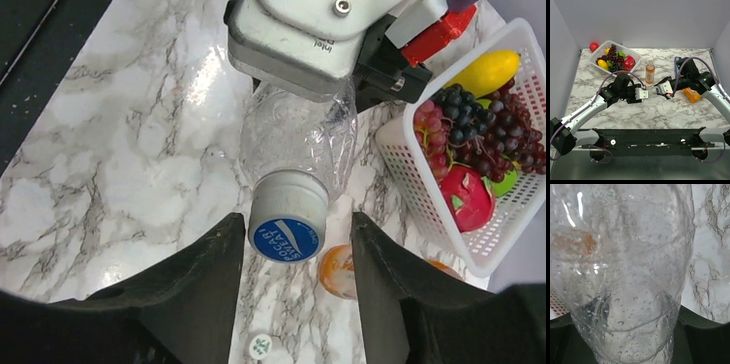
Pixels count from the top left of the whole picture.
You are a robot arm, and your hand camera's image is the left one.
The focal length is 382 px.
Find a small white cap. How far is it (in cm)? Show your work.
Location: (259, 346)
Opposite edges: (260, 334), (260, 359)
Apparent size = 359 - 334 = 25 px
True size ≈ 2.8 cm
Distance from the camera = focal length · true size / apparent size = 382 · 2.8 / 25 = 42.8 cm
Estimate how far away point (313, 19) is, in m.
0.115
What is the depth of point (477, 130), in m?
0.505
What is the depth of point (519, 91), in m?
0.649
